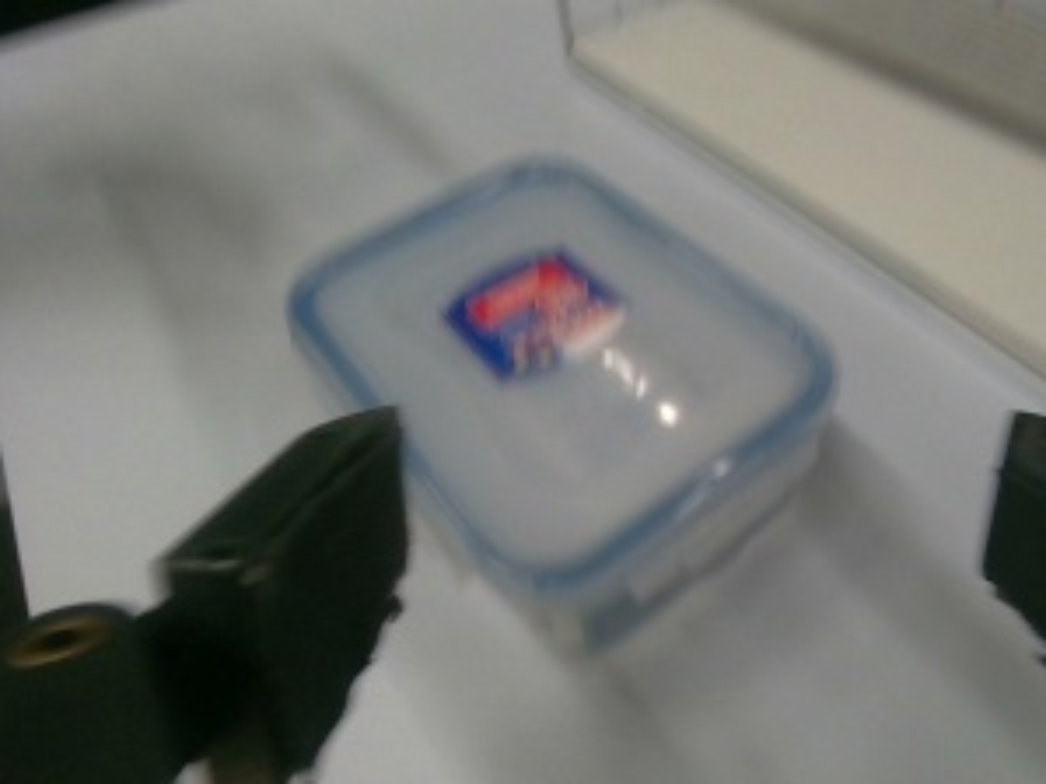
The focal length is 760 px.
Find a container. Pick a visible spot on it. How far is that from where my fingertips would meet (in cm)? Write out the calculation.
Where the fingertips would meet: pixel (681, 463), depth ~ 11.2 cm
Container: pixel (564, 383), depth ~ 16.5 cm
Ahead = object depth - fingertip depth = 16.5 - 11.2 = 5.3 cm
Right of the fingertips ~ -2.1 cm
Down from the fingertips ~ -1.4 cm
Total distance = sqrt(ahead**2 + right**2 + down**2) = sqrt(5.3**2 + (-2.1)**2 + (-1.4)**2) = 5.9 cm
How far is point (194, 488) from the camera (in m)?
0.219
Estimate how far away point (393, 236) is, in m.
0.206
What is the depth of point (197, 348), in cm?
25.6
